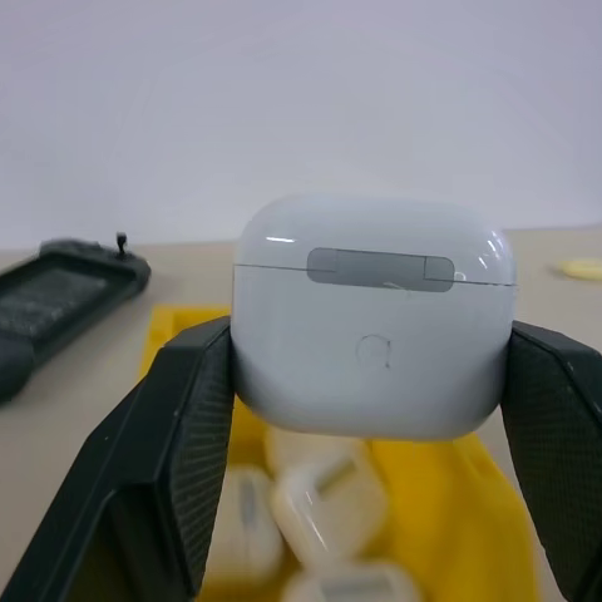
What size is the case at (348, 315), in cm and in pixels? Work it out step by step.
Actual size ≈ 5.0 cm
Edge pixels: (232, 309), (510, 325)
Size in the image = √((510 − 232)² + (325 − 309)²) = 278 px
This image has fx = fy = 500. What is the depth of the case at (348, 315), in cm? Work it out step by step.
Depth = focal length × actual size / size in the image = 500 × 5.0 / 278 = 9.0 cm
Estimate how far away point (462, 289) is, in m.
0.085
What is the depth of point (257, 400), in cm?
9.1
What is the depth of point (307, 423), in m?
0.091
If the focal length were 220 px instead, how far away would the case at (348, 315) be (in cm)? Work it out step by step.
Depth = focal length × actual size / size in the image = 220 × 5.0 / 278 = 4.0 cm
